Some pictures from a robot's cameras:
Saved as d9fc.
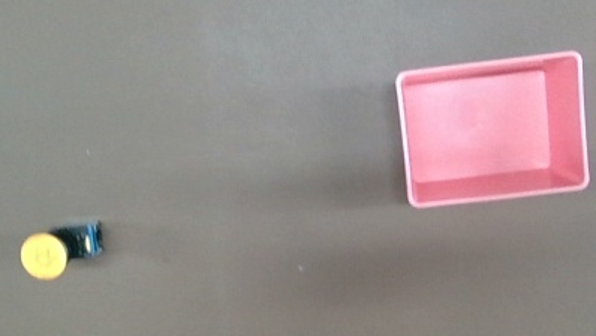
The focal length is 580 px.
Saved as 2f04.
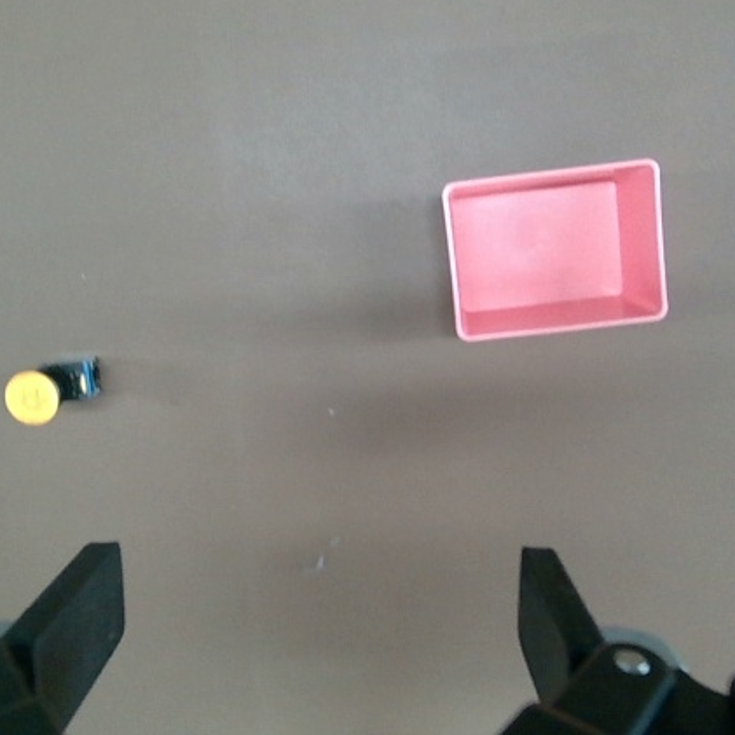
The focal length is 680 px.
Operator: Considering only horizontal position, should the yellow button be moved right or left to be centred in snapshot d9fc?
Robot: right
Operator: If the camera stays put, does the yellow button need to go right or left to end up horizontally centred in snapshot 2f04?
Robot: right
